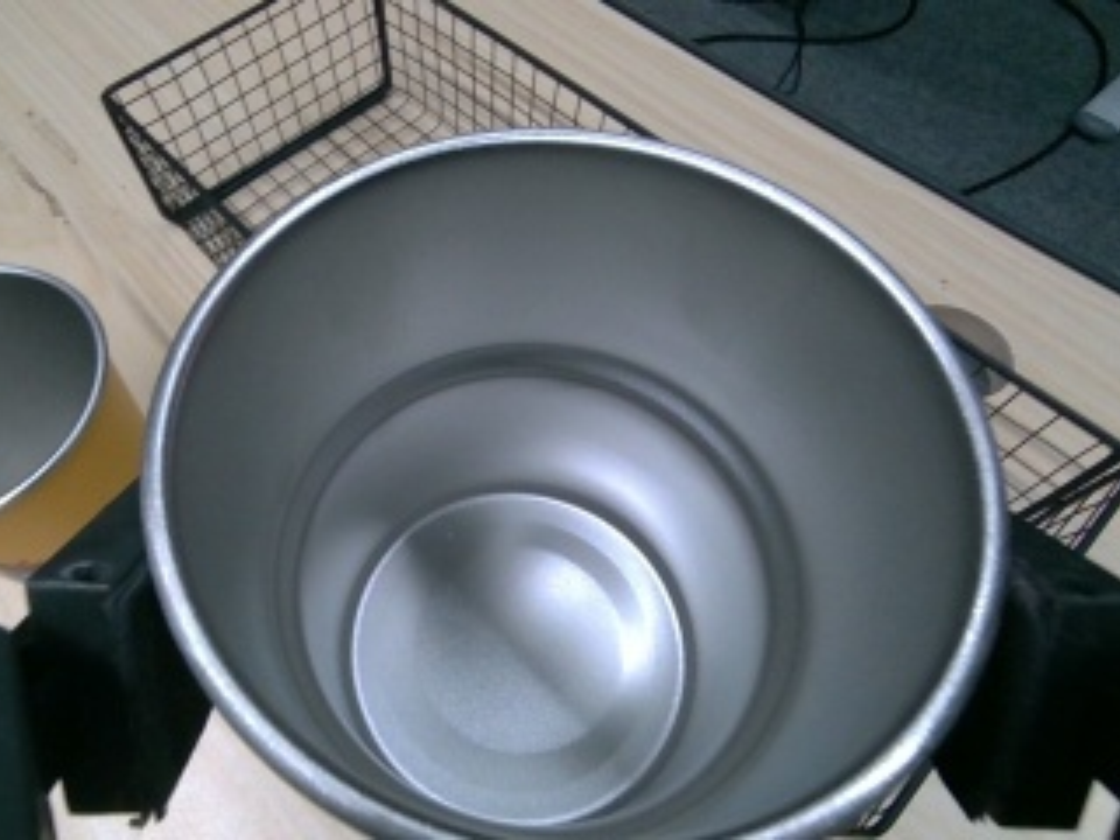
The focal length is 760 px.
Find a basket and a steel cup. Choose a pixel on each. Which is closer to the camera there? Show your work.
Basket: at (295, 106), depth ≈ 41.9 cm
Steel cup: at (579, 488), depth ≈ 10.7 cm
Depths: 10.7 < 41.9
Closer to the camera: steel cup
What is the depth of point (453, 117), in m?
0.409
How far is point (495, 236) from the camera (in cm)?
8.1
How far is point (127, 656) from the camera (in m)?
0.065
